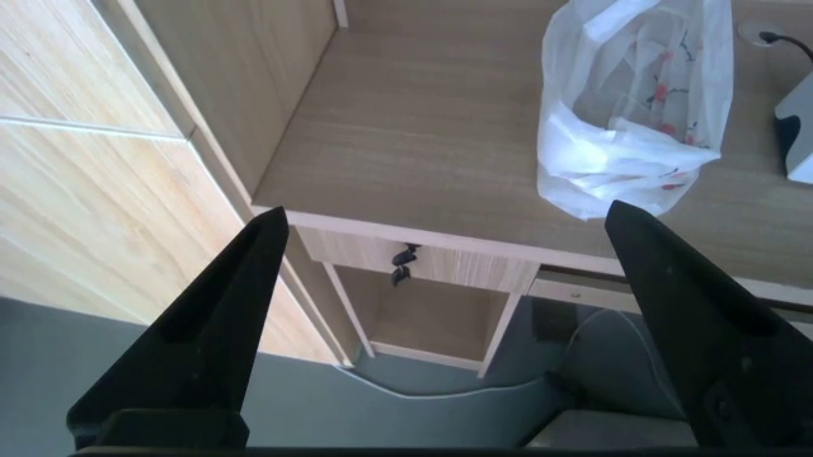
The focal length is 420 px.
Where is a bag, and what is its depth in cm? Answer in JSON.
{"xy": [635, 103], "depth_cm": 51.5}
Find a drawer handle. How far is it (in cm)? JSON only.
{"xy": [402, 260], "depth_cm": 47.5}
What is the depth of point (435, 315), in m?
1.005
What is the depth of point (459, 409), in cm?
101.9
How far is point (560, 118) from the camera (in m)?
0.373
